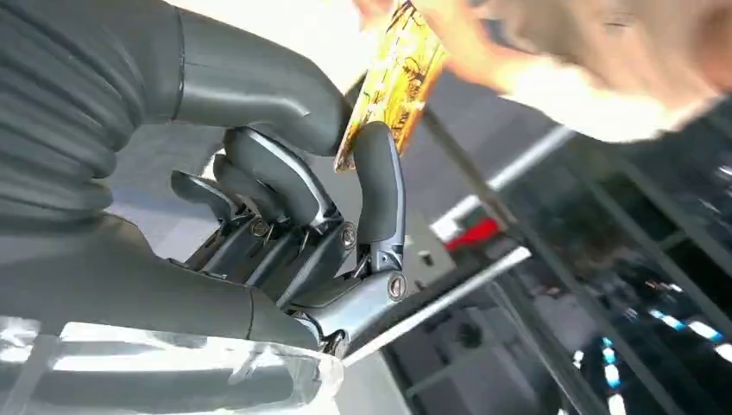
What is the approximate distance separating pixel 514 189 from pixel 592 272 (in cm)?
98.3

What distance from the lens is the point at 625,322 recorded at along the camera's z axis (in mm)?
2935

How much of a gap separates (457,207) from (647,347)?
1792mm

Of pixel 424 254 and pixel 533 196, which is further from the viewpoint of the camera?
pixel 533 196

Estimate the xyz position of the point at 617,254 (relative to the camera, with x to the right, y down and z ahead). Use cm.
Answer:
(208.8, 37.0, 308.1)

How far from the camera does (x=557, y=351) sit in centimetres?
308.6

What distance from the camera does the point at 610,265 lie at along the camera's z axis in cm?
308.8

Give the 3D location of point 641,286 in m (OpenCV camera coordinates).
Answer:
(2.189, 0.608, 2.942)

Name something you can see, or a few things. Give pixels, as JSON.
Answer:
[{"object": "yellow card", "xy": [392, 78]}]

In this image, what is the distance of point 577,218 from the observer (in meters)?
3.29

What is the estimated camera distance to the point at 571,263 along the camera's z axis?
127.61 inches

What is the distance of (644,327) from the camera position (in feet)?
9.41

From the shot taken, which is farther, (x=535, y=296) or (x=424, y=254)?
(x=535, y=296)

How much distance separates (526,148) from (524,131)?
0.28 metres

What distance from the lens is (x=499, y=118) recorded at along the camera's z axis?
7.876ft

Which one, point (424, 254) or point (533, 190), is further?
point (533, 190)

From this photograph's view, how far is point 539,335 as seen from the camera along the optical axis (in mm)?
3165

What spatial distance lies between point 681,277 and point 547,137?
142.2 centimetres
